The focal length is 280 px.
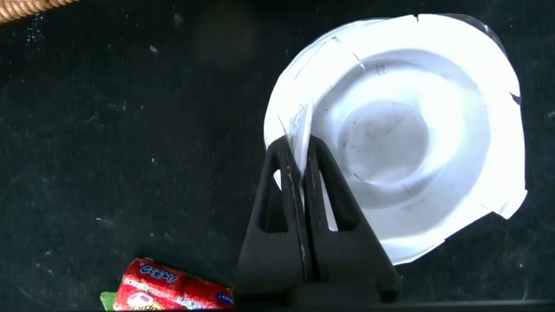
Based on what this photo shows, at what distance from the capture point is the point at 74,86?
12.6 centimetres

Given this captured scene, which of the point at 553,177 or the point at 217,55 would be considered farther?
the point at 553,177

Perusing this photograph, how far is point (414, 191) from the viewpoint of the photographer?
0.131 metres

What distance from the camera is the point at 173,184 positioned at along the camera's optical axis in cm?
14.0

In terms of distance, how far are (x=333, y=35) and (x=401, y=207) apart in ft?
0.272

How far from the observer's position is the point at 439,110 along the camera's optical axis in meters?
0.123

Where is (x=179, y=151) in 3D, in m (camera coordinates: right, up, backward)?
(-0.045, 0.002, -0.136)

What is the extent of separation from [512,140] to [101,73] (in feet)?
0.590

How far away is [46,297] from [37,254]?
28 millimetres

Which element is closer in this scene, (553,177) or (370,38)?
(370,38)

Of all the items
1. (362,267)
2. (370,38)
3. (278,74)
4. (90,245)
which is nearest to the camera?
(362,267)

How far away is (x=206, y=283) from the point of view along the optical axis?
0.153m

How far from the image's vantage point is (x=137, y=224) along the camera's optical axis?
0.146 meters

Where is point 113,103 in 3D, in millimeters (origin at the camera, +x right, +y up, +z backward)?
(-73, 24, -128)

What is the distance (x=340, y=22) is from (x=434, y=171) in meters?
0.080

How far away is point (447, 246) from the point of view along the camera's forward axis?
157mm

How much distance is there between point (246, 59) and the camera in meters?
0.125

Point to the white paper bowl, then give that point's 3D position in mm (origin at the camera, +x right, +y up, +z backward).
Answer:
(408, 138), at (62, 8, -128)
